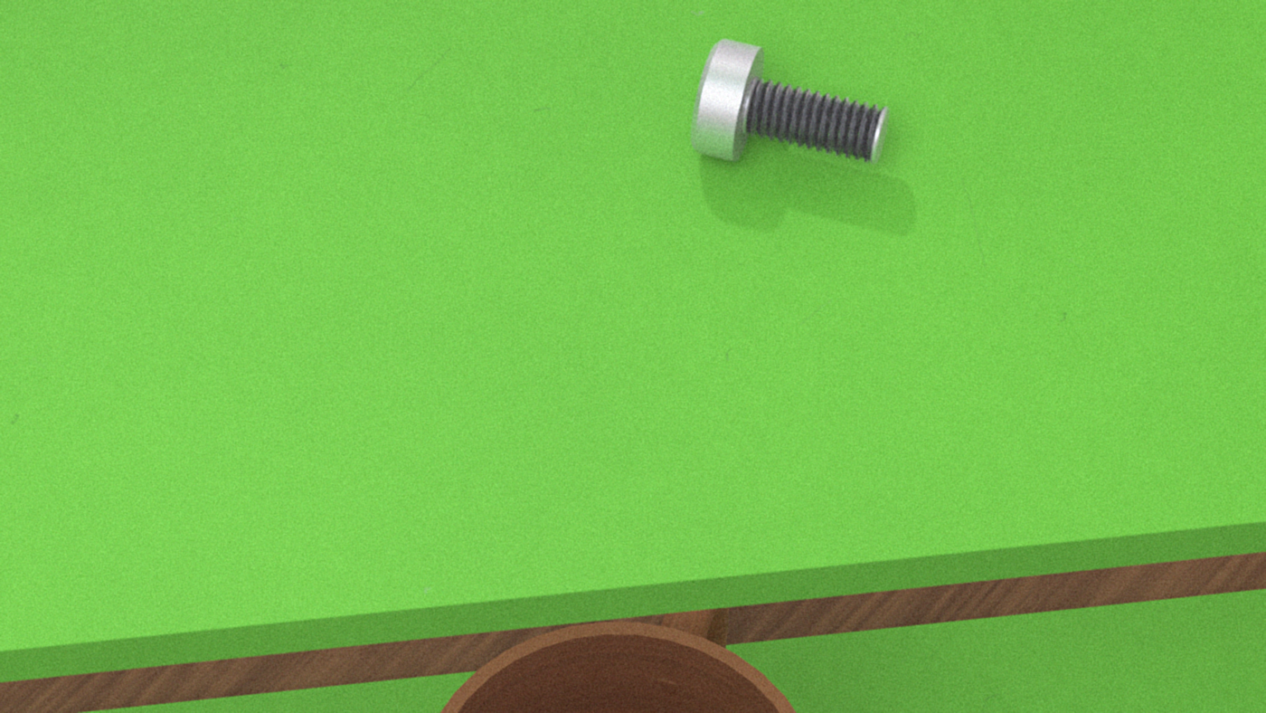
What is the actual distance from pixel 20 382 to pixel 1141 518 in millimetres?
175

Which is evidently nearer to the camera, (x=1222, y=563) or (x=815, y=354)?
(x=815, y=354)

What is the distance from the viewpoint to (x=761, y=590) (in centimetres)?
57.9

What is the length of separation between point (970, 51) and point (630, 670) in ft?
0.64

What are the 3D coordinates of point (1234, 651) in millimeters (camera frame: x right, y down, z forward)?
(141, 69, 891)

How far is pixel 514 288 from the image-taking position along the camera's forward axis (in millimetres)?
607

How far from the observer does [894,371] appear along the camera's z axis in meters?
0.60

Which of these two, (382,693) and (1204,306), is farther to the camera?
(382,693)

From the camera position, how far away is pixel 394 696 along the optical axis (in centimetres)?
88.0

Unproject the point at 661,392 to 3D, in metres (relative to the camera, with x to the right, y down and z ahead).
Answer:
(0.004, 0.006, 0.595)

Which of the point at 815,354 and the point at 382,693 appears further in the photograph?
the point at 382,693

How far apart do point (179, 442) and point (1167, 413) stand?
6.05 inches

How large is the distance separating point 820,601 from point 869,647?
23 millimetres

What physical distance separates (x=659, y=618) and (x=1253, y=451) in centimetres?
33.0

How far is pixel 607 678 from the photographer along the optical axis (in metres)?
0.79

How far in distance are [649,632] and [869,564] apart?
0.658ft

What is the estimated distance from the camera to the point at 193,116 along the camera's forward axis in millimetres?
627

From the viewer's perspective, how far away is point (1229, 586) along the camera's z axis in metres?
0.91

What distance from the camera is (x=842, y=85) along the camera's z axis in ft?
2.08

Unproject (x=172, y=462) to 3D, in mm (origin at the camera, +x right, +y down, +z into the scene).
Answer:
(-71, 16, 586)

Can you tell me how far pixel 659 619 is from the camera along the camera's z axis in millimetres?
904
